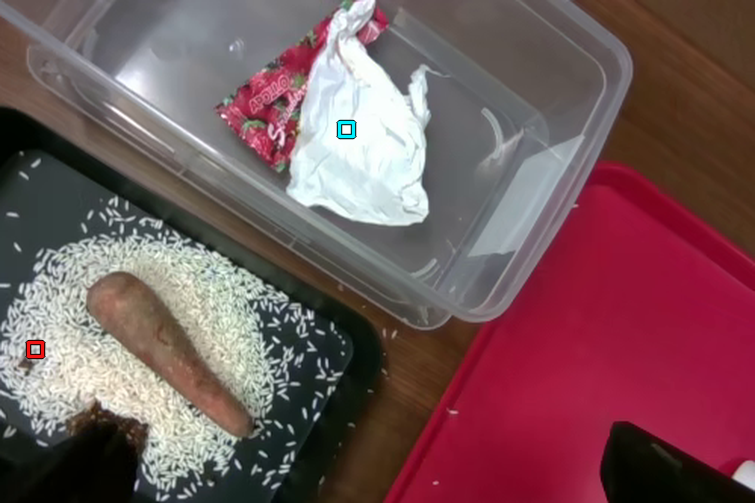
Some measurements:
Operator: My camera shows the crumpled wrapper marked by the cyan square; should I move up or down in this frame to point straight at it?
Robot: up
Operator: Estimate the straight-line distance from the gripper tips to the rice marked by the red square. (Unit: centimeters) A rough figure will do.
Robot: about 28cm
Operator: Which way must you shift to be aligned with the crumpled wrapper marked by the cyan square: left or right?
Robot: left
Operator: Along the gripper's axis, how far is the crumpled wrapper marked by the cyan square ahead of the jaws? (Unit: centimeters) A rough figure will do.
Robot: about 24cm
